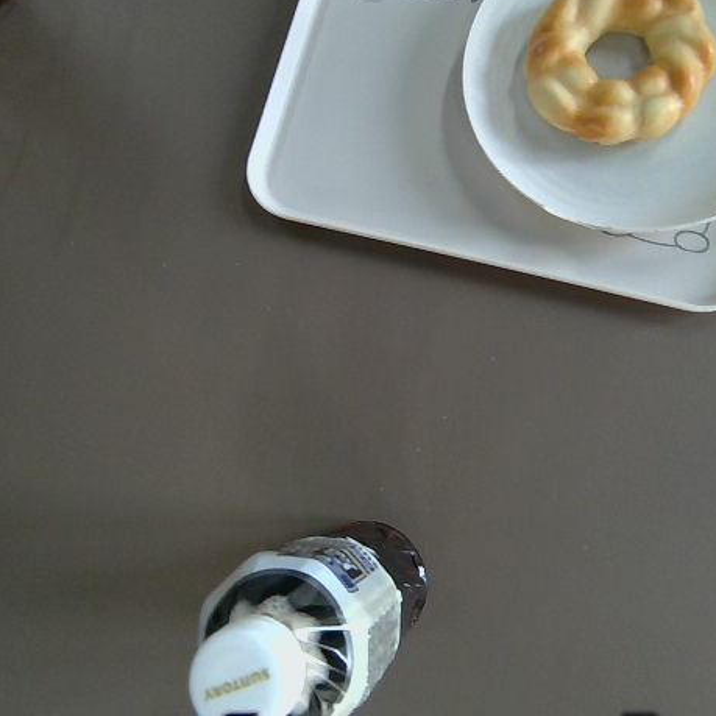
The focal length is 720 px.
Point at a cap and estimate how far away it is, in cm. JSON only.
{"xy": [250, 668], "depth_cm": 24.0}
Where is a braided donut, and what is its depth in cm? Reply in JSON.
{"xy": [607, 111], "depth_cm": 39.3}
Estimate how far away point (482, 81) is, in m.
0.43
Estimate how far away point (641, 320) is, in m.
0.40
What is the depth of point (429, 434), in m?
0.41
